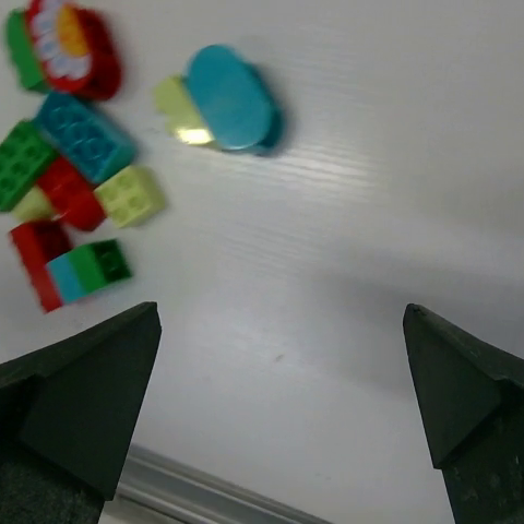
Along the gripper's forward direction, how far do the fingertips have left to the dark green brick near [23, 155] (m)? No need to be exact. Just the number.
0.15
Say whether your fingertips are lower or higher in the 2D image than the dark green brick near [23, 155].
Lower.
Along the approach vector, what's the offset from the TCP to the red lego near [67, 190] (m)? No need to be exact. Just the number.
0.14
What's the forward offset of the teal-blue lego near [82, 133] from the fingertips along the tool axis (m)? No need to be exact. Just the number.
0.16
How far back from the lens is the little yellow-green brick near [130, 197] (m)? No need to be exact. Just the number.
0.28
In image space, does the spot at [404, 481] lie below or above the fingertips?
Below.
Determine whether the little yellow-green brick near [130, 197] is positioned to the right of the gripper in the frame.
No.
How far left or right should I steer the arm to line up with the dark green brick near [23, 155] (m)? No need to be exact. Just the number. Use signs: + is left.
0.18
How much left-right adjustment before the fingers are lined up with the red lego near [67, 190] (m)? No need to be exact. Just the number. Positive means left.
0.15
